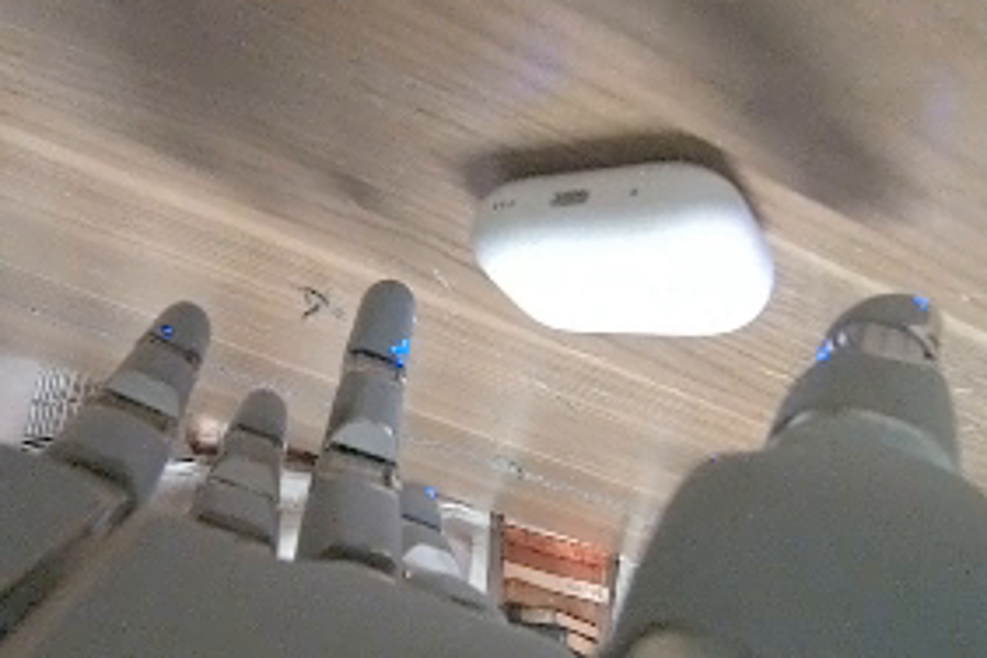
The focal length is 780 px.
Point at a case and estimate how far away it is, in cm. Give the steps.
Location: (621, 250)
Edges: (474, 248), (768, 248)
Apparent size = 768 - 474 = 294 px
Physical size ≈ 5.9 cm
Distance from the camera = focal length * physical size / apparent size = 780 * 5.9 / 294 = 15.7 cm
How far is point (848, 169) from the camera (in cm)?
13.9
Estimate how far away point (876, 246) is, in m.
0.159
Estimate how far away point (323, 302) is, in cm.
29.7
